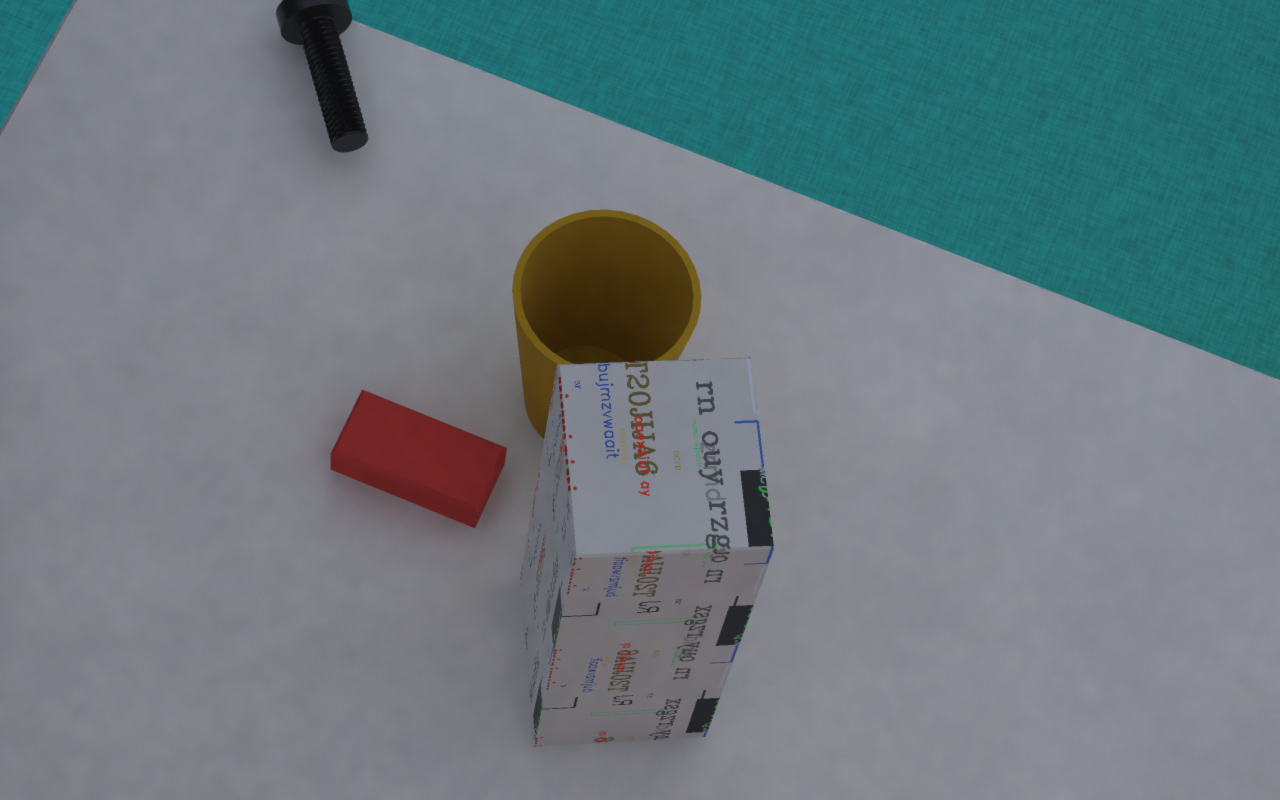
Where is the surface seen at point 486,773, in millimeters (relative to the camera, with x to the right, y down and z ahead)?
(-58, 141, 1168)

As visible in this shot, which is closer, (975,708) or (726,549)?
(726,549)

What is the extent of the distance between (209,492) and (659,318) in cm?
18.8

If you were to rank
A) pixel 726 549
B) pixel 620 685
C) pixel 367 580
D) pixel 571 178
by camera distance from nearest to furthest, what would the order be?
1. pixel 726 549
2. pixel 620 685
3. pixel 367 580
4. pixel 571 178

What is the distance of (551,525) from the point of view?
107.3 centimetres

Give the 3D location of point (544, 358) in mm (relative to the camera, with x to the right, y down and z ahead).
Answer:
(-35, -15, 1144)

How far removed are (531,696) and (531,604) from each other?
3.9 centimetres

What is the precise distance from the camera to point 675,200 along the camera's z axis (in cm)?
128.1

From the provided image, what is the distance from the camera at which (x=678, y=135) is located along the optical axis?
2.026 metres

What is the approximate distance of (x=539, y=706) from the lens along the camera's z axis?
114.5 centimetres

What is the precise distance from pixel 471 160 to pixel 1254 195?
2.977 ft

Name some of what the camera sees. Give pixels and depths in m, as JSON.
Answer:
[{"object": "box", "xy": [643, 548], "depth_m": 1.006}, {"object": "bolt", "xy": [327, 64], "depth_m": 1.266}]

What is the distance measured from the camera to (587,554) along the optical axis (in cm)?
100.4

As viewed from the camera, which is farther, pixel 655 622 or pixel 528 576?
pixel 528 576

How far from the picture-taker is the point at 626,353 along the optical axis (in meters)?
1.238

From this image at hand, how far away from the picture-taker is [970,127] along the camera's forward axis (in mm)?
2051

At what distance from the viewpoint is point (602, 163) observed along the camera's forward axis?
4.215 ft

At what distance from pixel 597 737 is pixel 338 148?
269 mm
